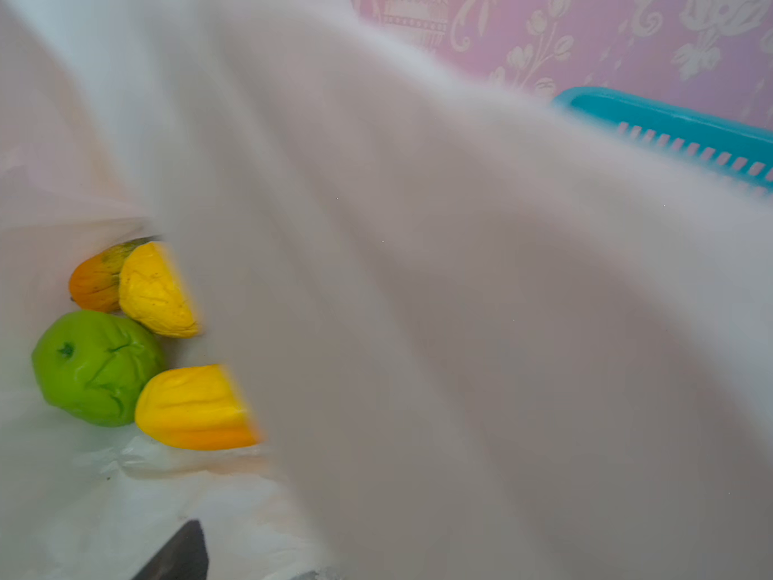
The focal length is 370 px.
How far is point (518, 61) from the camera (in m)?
0.431
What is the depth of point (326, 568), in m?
0.216
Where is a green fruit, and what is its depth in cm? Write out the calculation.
Position in the image: (97, 356)
Edge pixels: (42, 335), (141, 390)
Size in pixels = sqrt((141 - 42)^2 + (390 - 335)^2) = 113 px
Physical size: about 7.0 cm
Distance from the camera = focal length * physical size / size in pixels = 370 * 7.0 / 113 = 22.9 cm
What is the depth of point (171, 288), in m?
0.260
